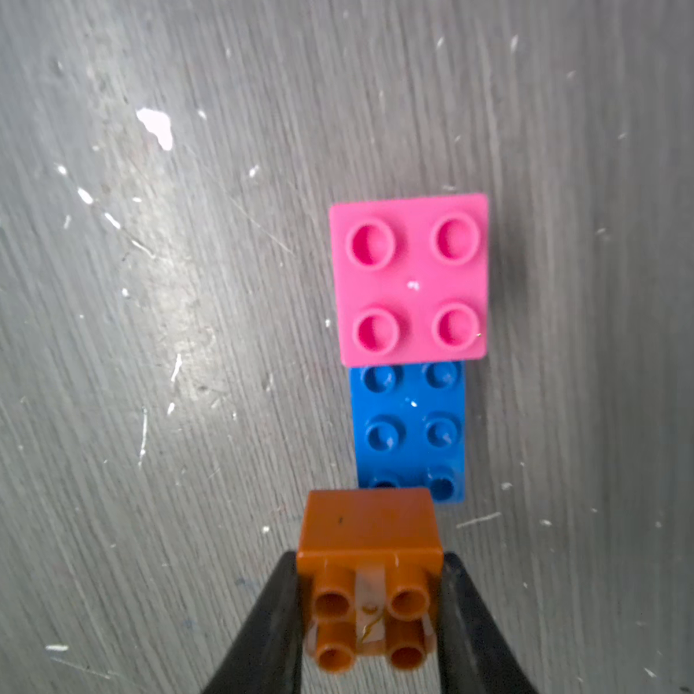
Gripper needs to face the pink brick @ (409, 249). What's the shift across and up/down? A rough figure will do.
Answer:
You'd go 4 mm to the right and 70 mm up.
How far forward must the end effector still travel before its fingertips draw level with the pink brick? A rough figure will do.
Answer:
Around 15 mm to go.
